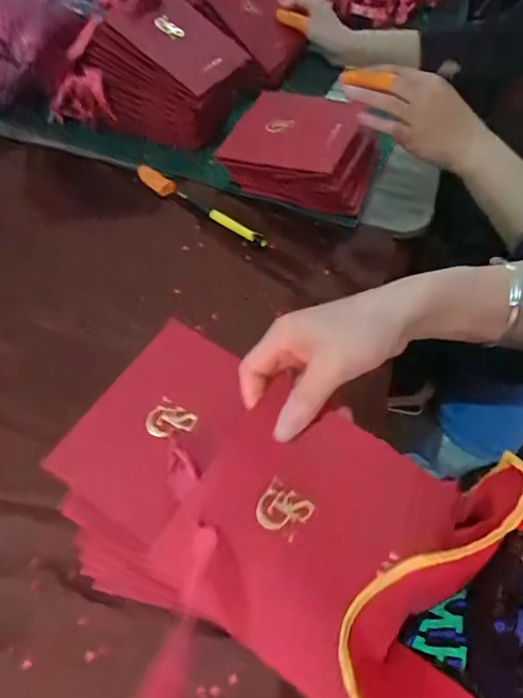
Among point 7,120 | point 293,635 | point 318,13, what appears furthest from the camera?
point 318,13

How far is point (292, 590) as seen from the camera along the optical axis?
0.897 ft

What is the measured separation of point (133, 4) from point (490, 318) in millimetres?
551

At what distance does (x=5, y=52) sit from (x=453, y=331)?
627 mm

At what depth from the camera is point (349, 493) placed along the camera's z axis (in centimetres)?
29.6

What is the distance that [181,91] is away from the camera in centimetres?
57.4

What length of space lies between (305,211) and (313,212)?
0.011 metres

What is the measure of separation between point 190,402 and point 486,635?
218 millimetres

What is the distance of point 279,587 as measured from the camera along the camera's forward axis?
27.4cm

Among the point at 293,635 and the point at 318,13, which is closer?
the point at 293,635

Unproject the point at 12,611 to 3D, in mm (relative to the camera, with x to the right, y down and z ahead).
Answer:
(-162, 171, 320)

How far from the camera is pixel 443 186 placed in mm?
550

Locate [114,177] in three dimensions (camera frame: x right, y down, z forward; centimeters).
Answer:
(-17.7, -20.7, 59.2)

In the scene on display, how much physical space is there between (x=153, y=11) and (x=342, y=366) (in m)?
0.531

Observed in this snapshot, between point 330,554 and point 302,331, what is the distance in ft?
0.429

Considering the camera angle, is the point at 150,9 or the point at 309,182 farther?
the point at 150,9

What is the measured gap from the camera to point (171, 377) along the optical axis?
14.28 inches

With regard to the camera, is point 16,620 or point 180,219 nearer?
point 16,620

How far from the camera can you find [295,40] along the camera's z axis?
2.511ft

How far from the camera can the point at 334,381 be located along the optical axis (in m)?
0.304

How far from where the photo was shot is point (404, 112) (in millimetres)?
489

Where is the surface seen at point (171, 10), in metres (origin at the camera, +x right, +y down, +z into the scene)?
(-0.110, -0.414, 0.602)

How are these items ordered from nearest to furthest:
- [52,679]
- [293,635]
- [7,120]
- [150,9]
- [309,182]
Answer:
[293,635], [52,679], [309,182], [150,9], [7,120]
